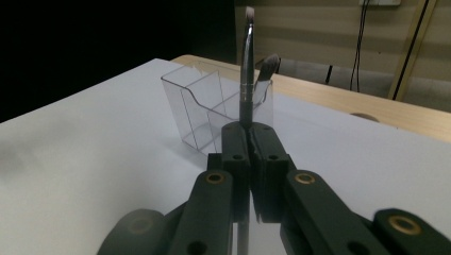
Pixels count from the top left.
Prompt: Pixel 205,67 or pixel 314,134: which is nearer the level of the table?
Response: pixel 314,134

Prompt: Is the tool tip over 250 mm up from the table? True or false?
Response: false

